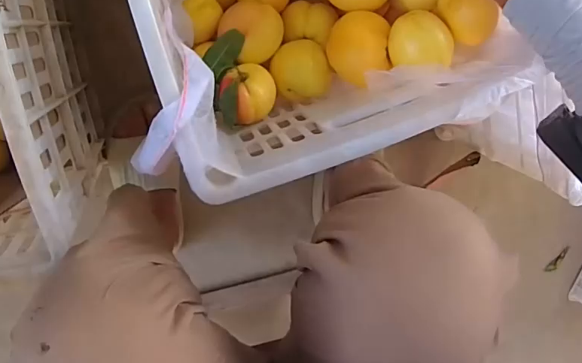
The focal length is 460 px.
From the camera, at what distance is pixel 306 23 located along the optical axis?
469 millimetres

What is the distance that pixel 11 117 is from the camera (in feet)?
0.900

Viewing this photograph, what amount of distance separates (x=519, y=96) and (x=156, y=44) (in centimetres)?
38.9

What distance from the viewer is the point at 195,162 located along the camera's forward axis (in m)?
0.326

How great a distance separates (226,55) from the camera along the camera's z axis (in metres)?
0.442

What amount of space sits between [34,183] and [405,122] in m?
0.285

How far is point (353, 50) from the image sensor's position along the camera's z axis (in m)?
0.418

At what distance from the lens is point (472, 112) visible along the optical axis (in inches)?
14.47

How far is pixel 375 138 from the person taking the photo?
1.167 feet

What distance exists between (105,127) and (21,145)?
0.961ft

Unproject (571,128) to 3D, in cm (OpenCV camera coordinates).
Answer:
(21.6, -3.1, 30.7)

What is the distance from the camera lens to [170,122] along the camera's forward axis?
30.9 cm

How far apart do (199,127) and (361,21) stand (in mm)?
204

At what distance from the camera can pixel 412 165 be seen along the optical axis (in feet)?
2.145

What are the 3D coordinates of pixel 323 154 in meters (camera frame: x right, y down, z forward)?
(0.025, -0.020, 0.348)

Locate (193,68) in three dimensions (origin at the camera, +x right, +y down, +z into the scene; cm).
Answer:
(-6.8, -7.8, 31.2)
